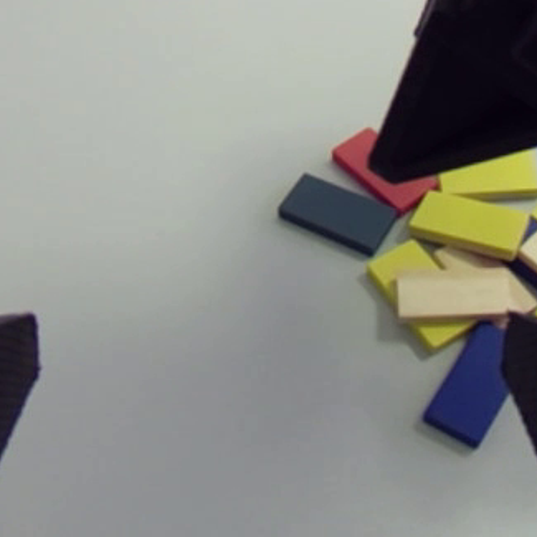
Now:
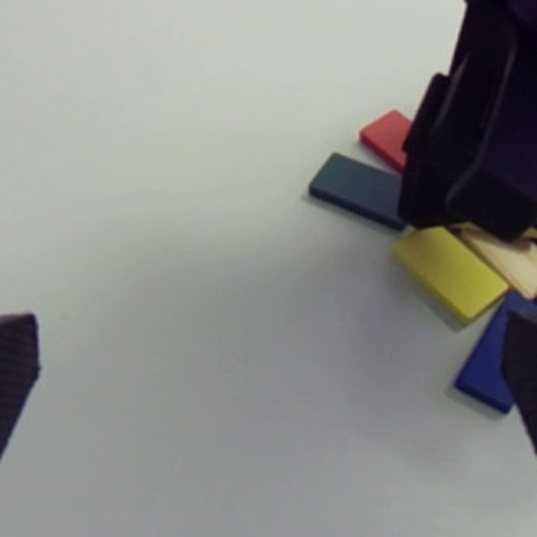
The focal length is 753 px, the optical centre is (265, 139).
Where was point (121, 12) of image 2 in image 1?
[101, 21]
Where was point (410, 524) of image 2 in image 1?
out of view
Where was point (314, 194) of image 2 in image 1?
[285, 216]
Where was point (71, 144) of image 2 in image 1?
[49, 159]
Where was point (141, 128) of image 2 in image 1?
[118, 143]
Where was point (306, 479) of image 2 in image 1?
[276, 506]
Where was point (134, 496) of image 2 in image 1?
[107, 519]
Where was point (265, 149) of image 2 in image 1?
[242, 166]
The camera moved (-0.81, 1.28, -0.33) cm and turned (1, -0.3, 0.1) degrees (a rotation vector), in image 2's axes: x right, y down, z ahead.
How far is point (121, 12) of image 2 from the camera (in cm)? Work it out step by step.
Match in image 1: (101, 21)
Lens distortion: small
With the camera's turn undone = (101, 21) rotated by (-1, 0.3, -0.1) degrees = (105, 35)
Parallax in y = 35 − 12 = 23 px
Pixels from centre = 35 − 139 = -104 px
Depth = (focal length × move down − pixels from centre × move ahead) ÷ parallax = (753 × 1.28 − (-104) × (-0.33)) ÷ 23 = (963.84 − 34.32) ÷ 23 = 929.52 ÷ 23 = 40.4 cm
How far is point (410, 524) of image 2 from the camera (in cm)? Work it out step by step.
Match in image 1: out of view, so can't triangulate
Depth by eye ≈ 20.6 cm
